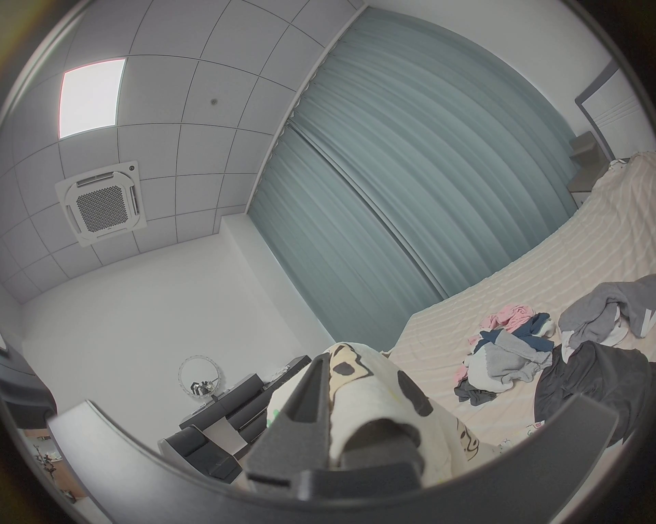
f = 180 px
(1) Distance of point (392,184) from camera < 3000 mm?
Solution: Yes.
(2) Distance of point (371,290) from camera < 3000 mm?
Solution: Yes.
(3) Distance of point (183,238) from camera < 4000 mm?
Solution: Yes.
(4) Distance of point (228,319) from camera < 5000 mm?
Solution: Yes.
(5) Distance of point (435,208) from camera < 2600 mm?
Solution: Yes.
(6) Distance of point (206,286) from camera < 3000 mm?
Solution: Yes.
